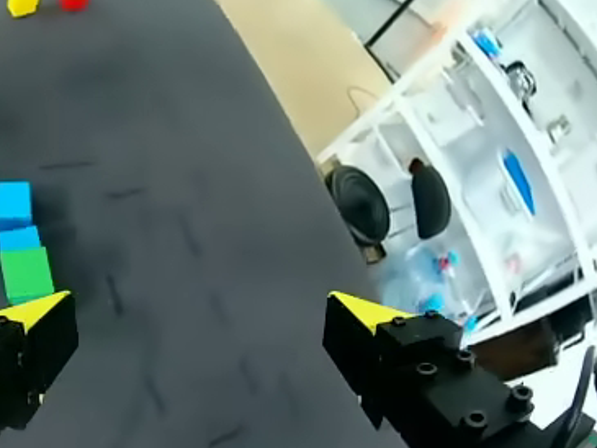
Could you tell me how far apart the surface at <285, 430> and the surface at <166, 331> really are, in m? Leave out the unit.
0.149
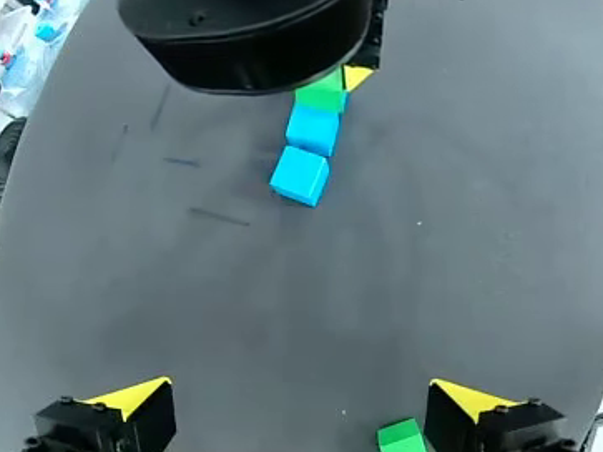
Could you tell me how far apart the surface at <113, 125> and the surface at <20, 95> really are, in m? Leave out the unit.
1.098
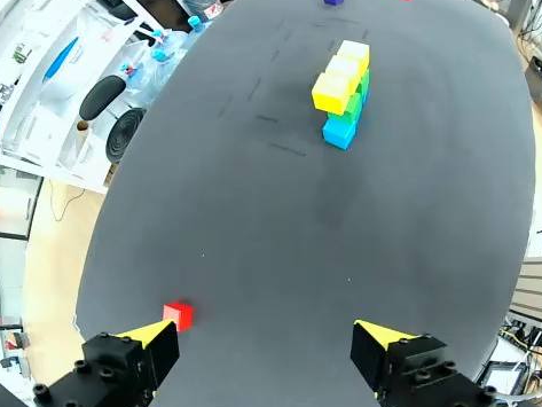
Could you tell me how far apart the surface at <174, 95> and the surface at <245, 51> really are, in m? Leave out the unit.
0.155
